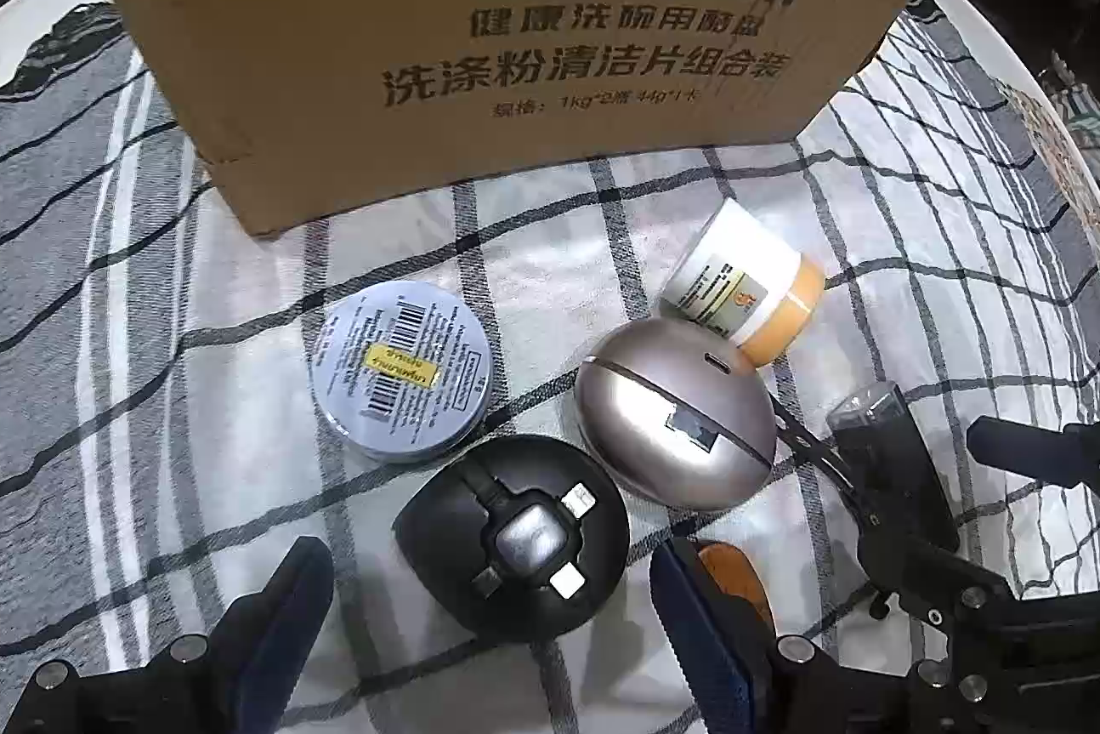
A gripper closing on the round blue tin needs an opening of about 4.8 centimetres.
In this photo, of the round blue tin and the large cardboard box, the more distant one is the round blue tin.
In camera coordinates, the orange lid has a depth of 12.9 centimetres.
